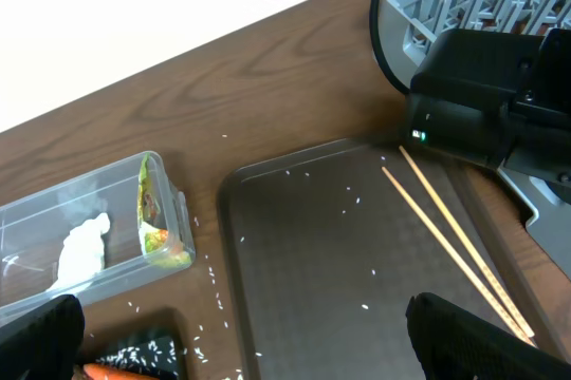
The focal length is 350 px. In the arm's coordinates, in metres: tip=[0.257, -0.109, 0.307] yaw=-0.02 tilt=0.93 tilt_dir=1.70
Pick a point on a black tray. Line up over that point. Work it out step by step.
Black tray: pixel (309, 253)
Spot straight below the gripper: (302, 348)
Gap right in the image ≈ 0.014 m
Gap up in the image ≈ 0.103 m
Image right, in the arm's axes = (cos(yaw), sin(yaw)) = (cos(-0.02), sin(-0.02)) = (1.000, -0.020)
Image up, in the arm's axes = (-sin(yaw), cos(yaw)) = (0.020, 1.000)
Move = gap right × image right + gap up × image up = 0.014 × (1.000, -0.020) + 0.103 × (0.020, 1.000) = (0.016, 0.103) m
New position = tip + move = (0.257, -0.109) + (0.016, 0.103) = (0.273, -0.006) m
Length of the move = √(0.016² + 0.103²) = 0.104 m
Already lined up (within 0.02 m)? 0.104 ≥ 0.02, so no
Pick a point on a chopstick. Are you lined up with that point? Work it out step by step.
Chopstick: pixel (459, 231)
Spot straight below the gripper: (302, 348)
Gap right in the image ≈ 0.182 m
Gap up in the image ≈ 0.118 m
Image right, in the arm's axes = (cos(yaw), sin(yaw)) = (cos(-0.02), sin(-0.02)) = (1.000, -0.020)
Image up, in the arm's axes = (-sin(yaw), cos(yaw)) = (0.020, 1.000)
Move = gap right × image right + gap up × image up = 0.182 × (1.000, -0.020) + 0.118 × (0.020, 1.000) = (0.184, 0.114) m
New position = tip + move = (0.257, -0.109) + (0.184, 0.114) = (0.441, 0.005) m
Length of the move = √(0.184² + 0.114²) = 0.216 m
Lined up (within 0.02 m)? 0.216 ≥ 0.02, so no
